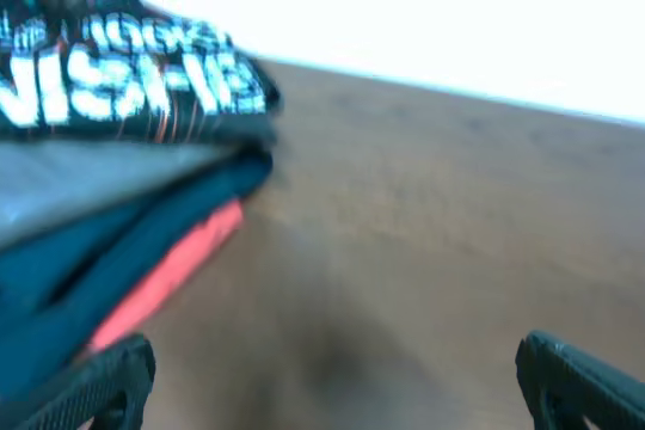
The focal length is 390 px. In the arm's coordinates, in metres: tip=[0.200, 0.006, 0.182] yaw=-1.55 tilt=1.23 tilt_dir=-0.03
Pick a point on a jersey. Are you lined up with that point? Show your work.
Jersey: at (108, 78)
Going straight down, the gripper lands: below the picture
Error right in the picture ≈ -0.144 m
Error up in the picture ≈ 0.196 m
Picture right, in the arm's axes = (cos(yaw), sin(yaw)) = (cos(-1.55), sin(-1.55)) = (0.021, -1.000)
Picture up, in the arm's axes = (-sin(yaw), cos(yaw)) = (1.000, 0.021)
Move = error right × picture right + error up × picture up = -0.144 × (0.021, -1.000) + 0.196 × (1.000, 0.021) = (0.193, 0.148) m
Target = tip + move = (0.200, 0.006) + (0.193, 0.148) = (0.393, 0.154) m
Length of the move = √(0.193² + 0.148²) = 0.243 m
Lined up (within 0.02 m)? 0.243 ≥ 0.02, so no
